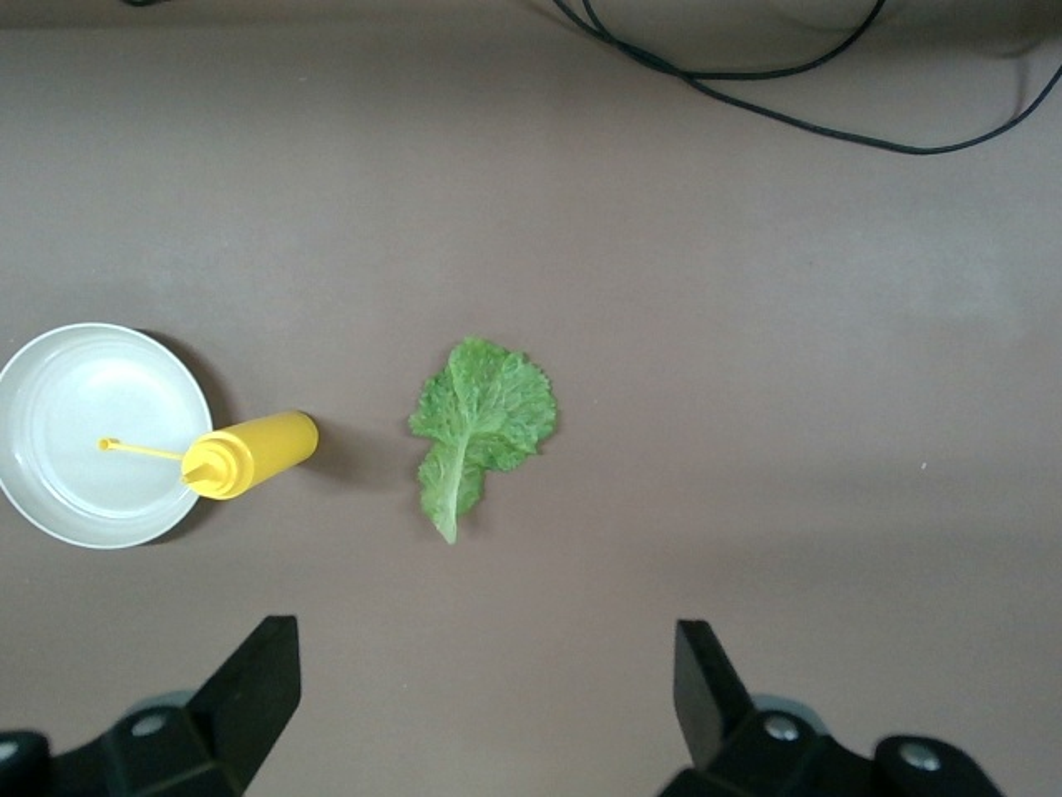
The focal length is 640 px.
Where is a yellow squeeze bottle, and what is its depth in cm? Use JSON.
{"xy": [229, 460], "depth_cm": 42.6}
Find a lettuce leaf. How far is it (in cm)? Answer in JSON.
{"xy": [488, 407], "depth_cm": 55.6}
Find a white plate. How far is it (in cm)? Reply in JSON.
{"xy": [87, 382], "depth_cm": 56.8}
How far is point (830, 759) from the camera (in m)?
0.101
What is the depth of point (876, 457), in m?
0.571
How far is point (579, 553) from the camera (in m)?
0.582
